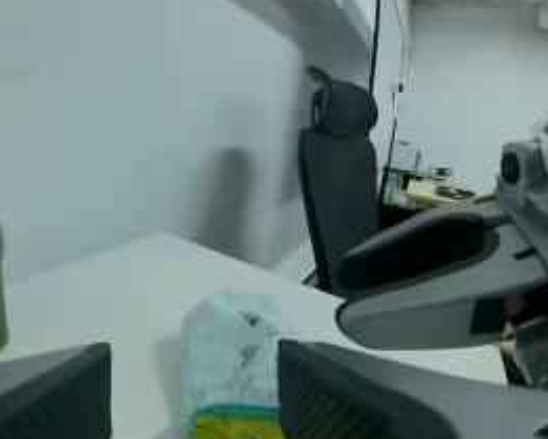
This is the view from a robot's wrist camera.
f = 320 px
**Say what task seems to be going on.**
Picking up a small bag

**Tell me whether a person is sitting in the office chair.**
No, nobody can be seen sitting in the chair.

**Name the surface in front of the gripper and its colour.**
A white tabletop

**Work out how far the pouch seen at (234,368) is from the camera's viewpoint. (in millimeters)**
The pouch seen at (234,368) sits about 234 mm away.

